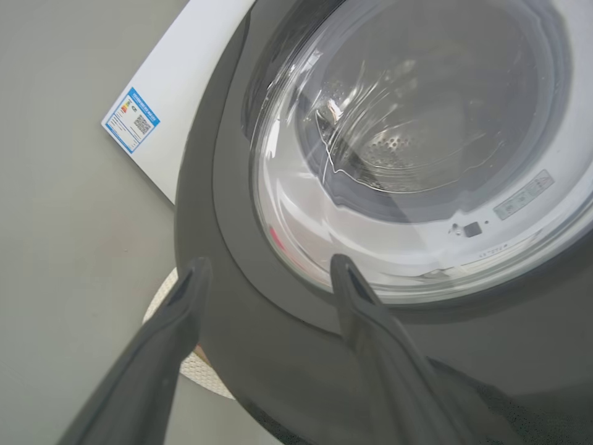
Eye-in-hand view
Q1. How far does point (x=166, y=179) sit from point (x=17, y=88)?
A: 293mm
B: 596mm
A1. A

Q2. Would point (x=66, y=401) be more than 200mm from the camera in this shot?
A: No
B: Yes
A2. B

Q3. How far apart, point to point, are point (x=7, y=300) and point (x=83, y=267)?
A: 73mm
B: 112mm
A3. B

Q4. Estimate the real-world distance between point (x=197, y=397) and point (x=22, y=339).
A: 640mm
B: 148mm
C: 308mm
D: 1329mm
A4. C

Q5. Is the camera more than 900mm away from point (x=166, y=179)?
A: Yes
B: No
A5. B

Q6. More than 1200mm between the camera and point (x=17, y=88)?
A: No
B: Yes
A6. A

Q7. Let me know the depth of point (x=197, y=397).
A: 532mm
B: 1048mm
C: 2066mm
A7. A

